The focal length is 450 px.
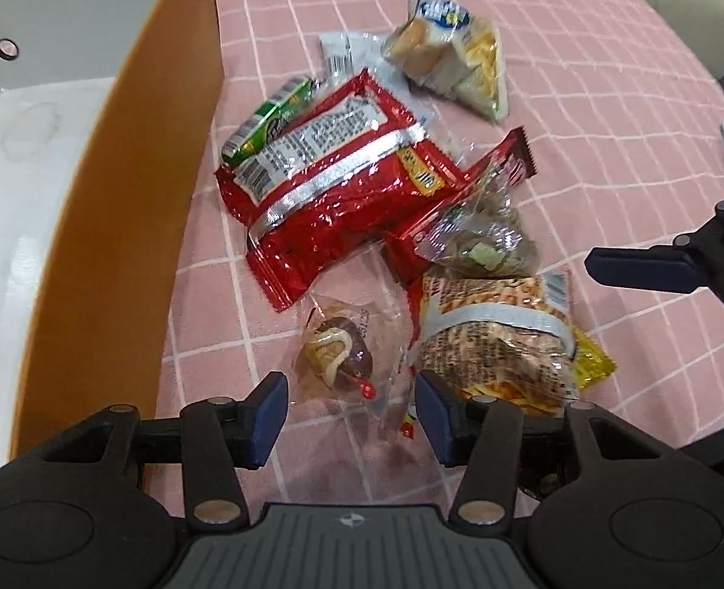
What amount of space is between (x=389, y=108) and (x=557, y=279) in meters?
0.127

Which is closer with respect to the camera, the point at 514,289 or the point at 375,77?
the point at 514,289

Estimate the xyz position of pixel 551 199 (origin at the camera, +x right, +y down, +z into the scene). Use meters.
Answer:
(0.124, -0.061, 0.272)

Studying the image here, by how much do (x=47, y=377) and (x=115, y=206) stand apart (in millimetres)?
68

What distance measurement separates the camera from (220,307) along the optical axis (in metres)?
0.223

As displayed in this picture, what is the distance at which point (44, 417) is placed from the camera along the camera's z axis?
0.101m

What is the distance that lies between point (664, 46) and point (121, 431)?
0.621 m

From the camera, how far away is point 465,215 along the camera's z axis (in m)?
0.216

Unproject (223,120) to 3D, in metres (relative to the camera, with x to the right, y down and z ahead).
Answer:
(-0.089, -0.112, 0.266)

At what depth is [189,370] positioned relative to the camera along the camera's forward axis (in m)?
0.210

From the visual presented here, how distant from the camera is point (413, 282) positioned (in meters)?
0.233

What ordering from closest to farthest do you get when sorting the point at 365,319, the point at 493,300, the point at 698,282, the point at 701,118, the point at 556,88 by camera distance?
the point at 698,282 < the point at 493,300 < the point at 365,319 < the point at 556,88 < the point at 701,118

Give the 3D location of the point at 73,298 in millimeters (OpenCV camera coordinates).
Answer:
(-88, 2, 117)

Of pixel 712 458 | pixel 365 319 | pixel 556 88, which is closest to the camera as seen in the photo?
pixel 712 458

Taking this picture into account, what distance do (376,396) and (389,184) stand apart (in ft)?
0.343

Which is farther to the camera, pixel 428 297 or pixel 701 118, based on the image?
pixel 701 118

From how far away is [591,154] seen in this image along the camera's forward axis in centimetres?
29.5

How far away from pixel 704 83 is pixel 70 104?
2.148ft

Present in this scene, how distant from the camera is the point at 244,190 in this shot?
0.229 meters

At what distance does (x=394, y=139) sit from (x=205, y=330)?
0.455 ft

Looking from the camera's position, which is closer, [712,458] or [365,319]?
[712,458]

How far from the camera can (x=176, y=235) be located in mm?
222

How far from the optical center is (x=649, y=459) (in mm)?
64
